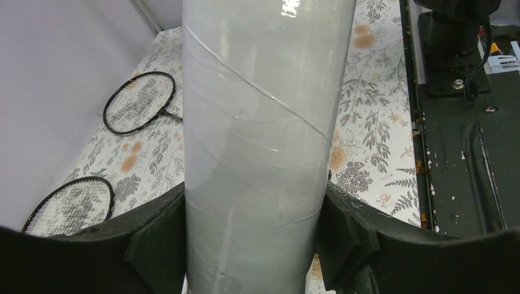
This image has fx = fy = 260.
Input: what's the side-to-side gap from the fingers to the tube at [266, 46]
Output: 0.4 centimeters to the right
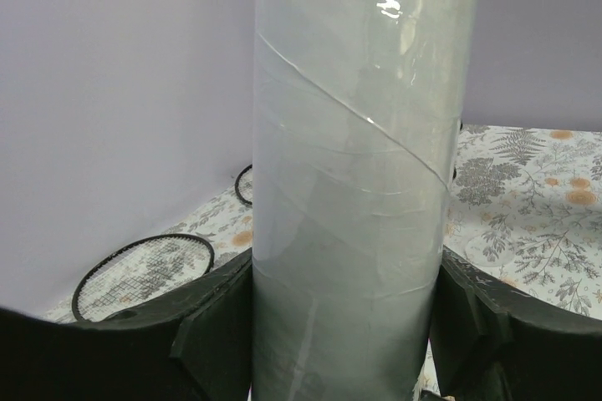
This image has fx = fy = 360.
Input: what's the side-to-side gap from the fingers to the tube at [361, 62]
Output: 0.4 centimeters to the right
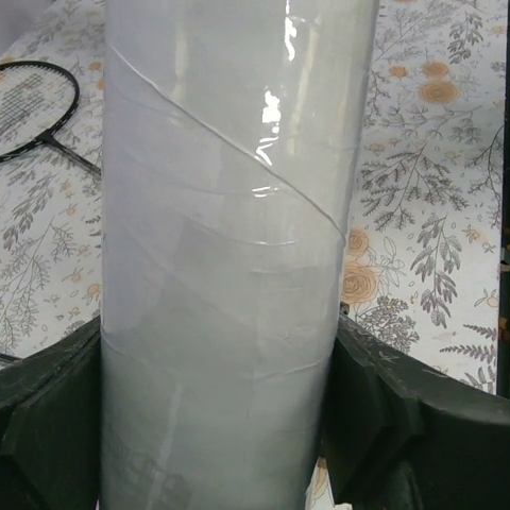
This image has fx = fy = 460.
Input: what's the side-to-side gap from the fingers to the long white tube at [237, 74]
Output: 0.4 centimeters to the right
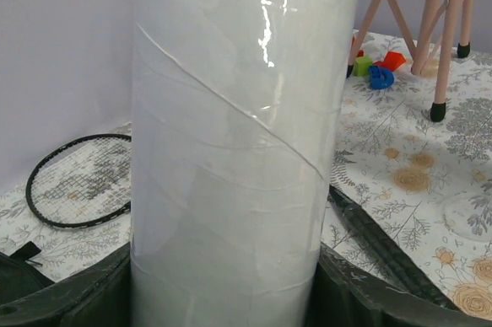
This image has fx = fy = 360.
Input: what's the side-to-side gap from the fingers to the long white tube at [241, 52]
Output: 0.4 centimeters to the right
